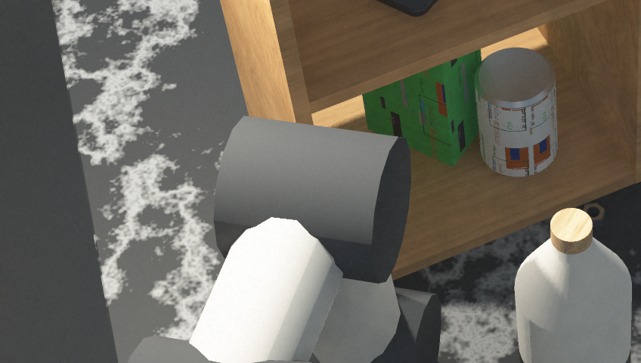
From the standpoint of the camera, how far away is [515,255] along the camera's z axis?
162.2 centimetres

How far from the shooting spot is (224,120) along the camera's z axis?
1.77 metres

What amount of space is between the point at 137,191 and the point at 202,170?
0.222 ft

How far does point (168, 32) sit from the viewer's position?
6.092 feet

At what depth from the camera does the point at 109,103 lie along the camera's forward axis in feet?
5.92

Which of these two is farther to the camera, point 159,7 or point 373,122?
point 159,7

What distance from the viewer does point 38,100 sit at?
303.8 centimetres

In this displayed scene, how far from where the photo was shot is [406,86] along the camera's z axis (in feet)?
5.32

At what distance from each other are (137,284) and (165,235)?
60 millimetres

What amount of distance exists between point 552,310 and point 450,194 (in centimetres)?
38.4

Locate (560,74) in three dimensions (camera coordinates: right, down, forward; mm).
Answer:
(239, -106, 1732)

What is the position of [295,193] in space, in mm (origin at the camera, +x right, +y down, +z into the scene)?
(-17, 9, 1202)

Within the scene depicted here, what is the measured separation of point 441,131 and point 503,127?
0.07 meters

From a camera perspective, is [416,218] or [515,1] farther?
[416,218]

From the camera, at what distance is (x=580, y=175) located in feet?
5.42

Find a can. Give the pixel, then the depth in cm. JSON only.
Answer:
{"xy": [516, 111], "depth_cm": 157.9}

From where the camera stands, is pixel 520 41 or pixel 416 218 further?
pixel 520 41

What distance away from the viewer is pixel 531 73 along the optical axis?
62.70 inches
